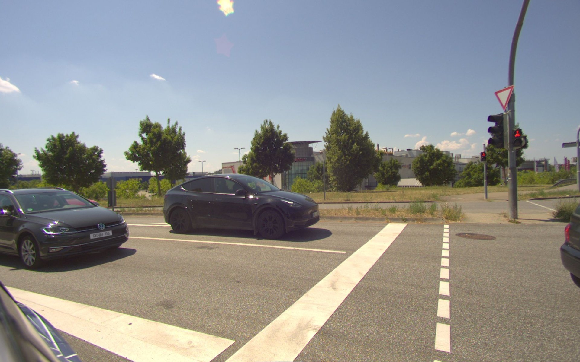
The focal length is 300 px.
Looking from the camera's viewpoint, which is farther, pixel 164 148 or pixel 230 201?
pixel 164 148

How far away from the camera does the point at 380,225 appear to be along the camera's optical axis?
906cm

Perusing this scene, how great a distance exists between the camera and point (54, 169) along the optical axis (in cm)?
3482

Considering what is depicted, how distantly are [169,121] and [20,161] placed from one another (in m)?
23.6

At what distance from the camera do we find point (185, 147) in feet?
106

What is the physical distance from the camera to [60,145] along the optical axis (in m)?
35.3

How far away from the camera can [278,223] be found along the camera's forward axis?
693 cm

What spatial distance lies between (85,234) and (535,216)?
13.5m

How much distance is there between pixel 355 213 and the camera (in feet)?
34.5

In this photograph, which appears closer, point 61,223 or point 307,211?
point 61,223

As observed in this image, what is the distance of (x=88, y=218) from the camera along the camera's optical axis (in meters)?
6.19

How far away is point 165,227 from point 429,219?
7922mm

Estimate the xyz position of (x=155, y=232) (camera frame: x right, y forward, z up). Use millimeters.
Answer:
(-3904, 9043, -1528)

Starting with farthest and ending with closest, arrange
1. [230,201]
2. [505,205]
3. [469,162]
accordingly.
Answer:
[469,162]
[505,205]
[230,201]

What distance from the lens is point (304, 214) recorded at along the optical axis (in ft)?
25.1

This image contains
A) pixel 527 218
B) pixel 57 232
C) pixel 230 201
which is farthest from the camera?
pixel 527 218

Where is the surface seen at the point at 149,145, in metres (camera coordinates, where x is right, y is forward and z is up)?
(-13.38, 29.70, 3.29)

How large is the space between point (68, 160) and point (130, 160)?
11.7 metres

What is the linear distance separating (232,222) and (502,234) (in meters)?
6.73

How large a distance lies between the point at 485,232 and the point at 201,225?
24.6ft

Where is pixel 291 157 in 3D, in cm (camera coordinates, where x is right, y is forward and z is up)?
(61, 3389, 253)

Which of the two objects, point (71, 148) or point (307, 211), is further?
point (71, 148)

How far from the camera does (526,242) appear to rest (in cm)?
657
